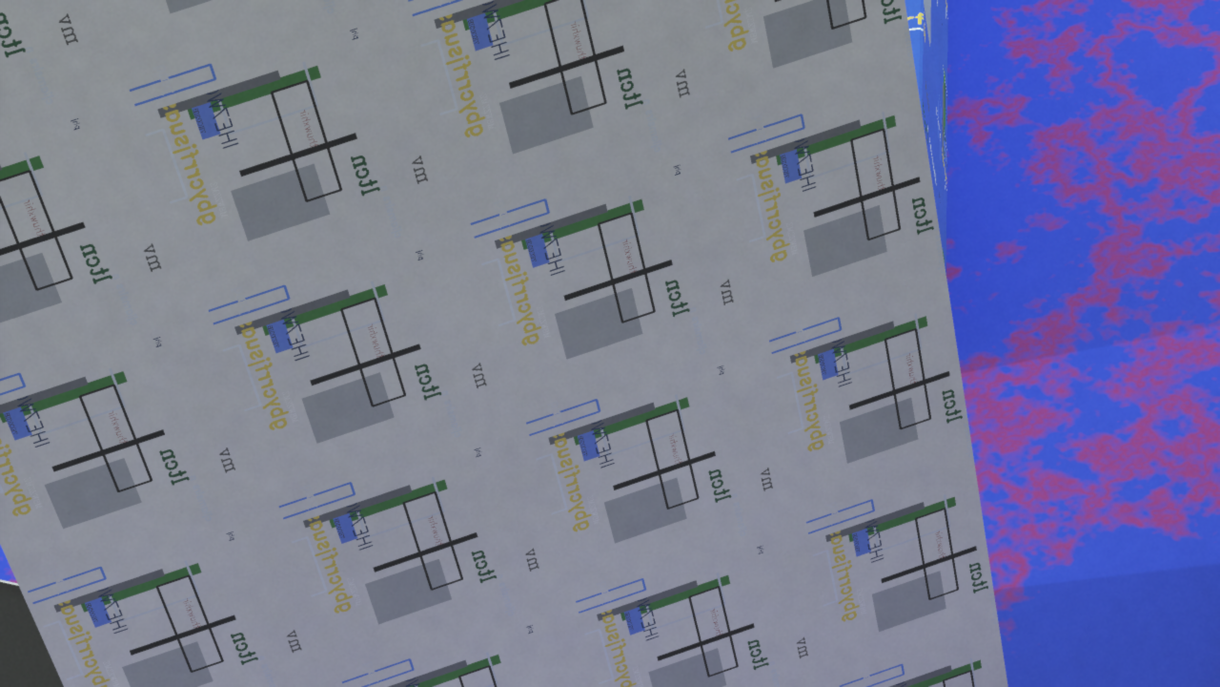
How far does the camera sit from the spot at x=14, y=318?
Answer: Roughly 577 mm.
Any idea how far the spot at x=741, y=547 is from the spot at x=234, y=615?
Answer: 112 mm
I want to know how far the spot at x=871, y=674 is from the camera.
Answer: Close to 702 mm.
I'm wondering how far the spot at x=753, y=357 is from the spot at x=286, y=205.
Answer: Straight line: 111 mm.
